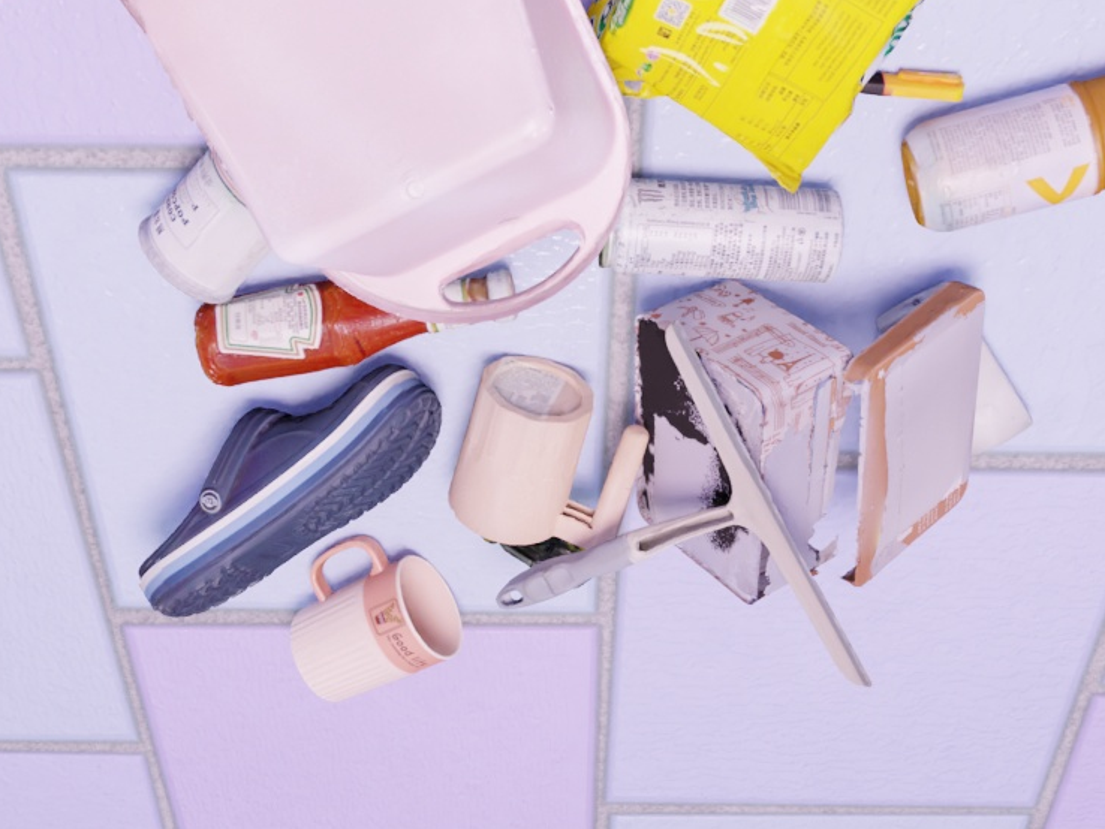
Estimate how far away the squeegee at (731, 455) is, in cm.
89.2
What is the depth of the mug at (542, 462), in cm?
93.7
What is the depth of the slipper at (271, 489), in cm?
95.6
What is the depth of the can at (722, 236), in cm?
84.9
